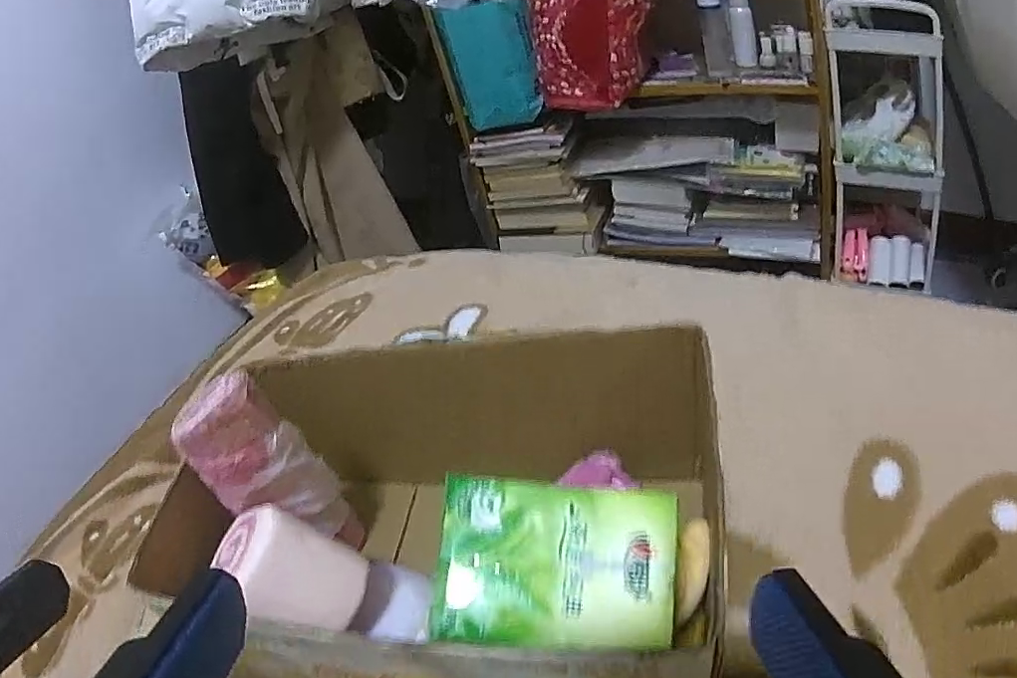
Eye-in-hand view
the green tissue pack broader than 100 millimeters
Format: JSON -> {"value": false}
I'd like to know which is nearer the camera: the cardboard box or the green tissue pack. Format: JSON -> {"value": "green tissue pack"}
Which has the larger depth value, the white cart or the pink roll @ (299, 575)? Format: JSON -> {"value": "white cart"}
